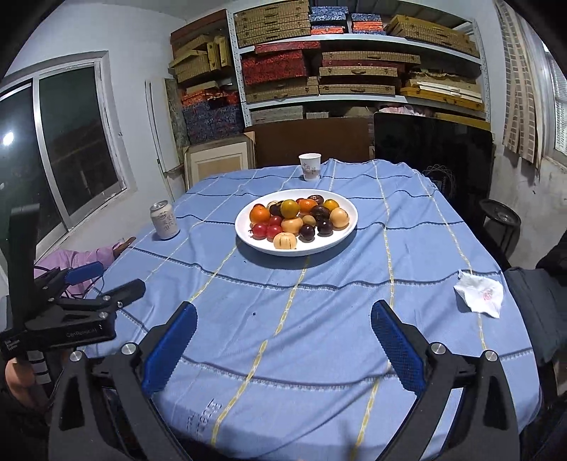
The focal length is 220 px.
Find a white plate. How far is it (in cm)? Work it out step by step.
Pixel: (245, 226)
Edges: (235, 226), (357, 218)
Span in the image = sqrt((357 - 235)^2 + (226 - 218)^2) = 122 px
True span ≈ 25.4 cm
Distance = focal length * true span / span in the image = 220 * 25.4 / 122 = 45.8 cm
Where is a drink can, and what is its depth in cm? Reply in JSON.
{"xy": [164, 220], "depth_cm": 49.2}
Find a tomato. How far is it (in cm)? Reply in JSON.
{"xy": [258, 215], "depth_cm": 45.8}
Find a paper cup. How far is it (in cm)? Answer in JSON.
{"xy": [310, 160], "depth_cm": 66.3}
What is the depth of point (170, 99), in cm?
137.3
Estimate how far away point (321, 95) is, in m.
1.245
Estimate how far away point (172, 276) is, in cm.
39.2
